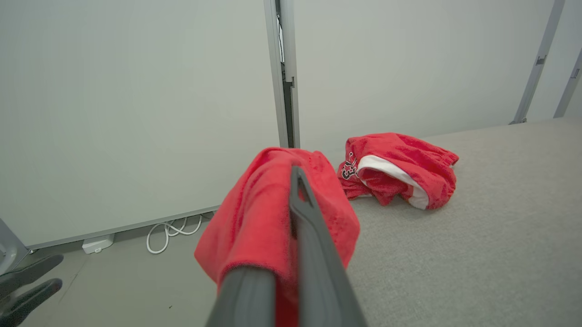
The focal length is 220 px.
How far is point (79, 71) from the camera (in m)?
0.54
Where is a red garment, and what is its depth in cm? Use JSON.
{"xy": [394, 165], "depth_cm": 29.2}
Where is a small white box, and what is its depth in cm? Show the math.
Position in the image: (93, 244)
Opposite edges: (83, 248), (112, 241)
Span in pixels = sqrt((112 - 83)^2 + (248 - 241)^2) = 30 px
Real span ≈ 9.8 cm
Distance = focal length * real span / span in pixels = 220 * 9.8 / 30 = 71.9 cm
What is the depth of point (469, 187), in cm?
34.8
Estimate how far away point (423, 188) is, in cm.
28.0
